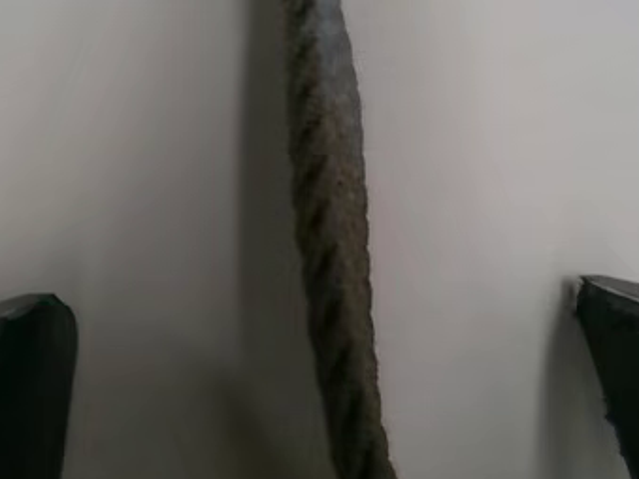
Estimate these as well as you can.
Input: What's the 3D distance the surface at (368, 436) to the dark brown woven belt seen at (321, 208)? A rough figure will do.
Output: 2 cm.
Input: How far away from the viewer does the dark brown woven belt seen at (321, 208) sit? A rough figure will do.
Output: 8 cm.
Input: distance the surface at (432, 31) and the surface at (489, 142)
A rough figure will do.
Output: 2 cm.
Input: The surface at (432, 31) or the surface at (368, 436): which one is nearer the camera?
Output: The surface at (368, 436).
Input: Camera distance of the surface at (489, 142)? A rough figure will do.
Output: 11 cm.
